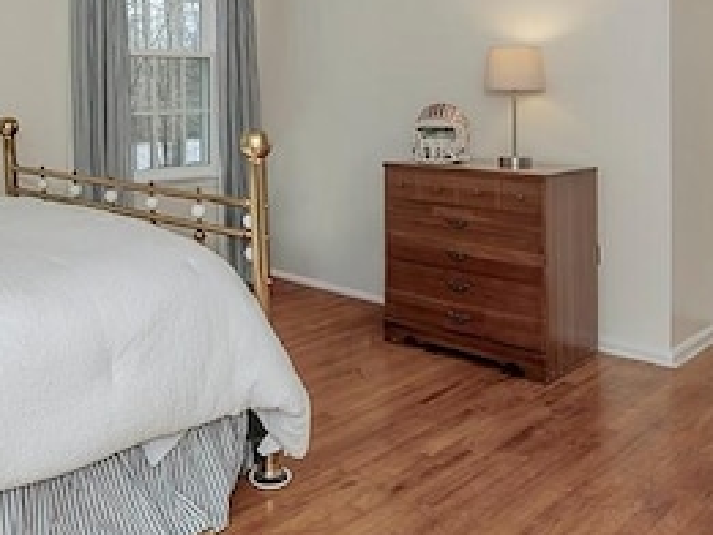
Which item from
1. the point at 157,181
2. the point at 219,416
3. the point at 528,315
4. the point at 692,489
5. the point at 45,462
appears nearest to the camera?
the point at 45,462

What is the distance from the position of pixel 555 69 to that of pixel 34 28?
245 centimetres

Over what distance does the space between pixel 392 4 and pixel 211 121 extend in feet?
4.03

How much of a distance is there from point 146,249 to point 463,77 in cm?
251

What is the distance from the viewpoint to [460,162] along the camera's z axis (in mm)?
3955

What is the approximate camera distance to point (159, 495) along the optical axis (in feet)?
7.26

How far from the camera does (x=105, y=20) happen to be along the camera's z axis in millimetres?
3970

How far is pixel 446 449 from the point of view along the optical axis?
9.53ft

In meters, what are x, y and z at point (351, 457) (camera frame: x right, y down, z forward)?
(-0.03, 0.59, 2.81)

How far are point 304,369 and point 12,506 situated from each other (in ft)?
6.08

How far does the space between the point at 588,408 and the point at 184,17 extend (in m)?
2.93

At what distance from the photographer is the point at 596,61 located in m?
3.80

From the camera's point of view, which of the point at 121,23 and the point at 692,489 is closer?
the point at 692,489

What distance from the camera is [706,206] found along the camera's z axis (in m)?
4.04

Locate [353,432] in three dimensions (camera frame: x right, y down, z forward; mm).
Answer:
(-24, 549, 3012)

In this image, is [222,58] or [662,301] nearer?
[662,301]

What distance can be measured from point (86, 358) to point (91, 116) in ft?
7.86

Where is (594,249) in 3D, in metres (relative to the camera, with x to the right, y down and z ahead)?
(1.01, -0.10, 3.86)

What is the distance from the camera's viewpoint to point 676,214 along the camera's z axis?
3.75 m

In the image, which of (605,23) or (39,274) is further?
(605,23)

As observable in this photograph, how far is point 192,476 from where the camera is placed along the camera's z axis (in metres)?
2.28

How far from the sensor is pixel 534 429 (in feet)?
10.1

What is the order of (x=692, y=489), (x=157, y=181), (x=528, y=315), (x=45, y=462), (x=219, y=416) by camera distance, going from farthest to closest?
(x=157, y=181) > (x=528, y=315) > (x=692, y=489) > (x=219, y=416) > (x=45, y=462)
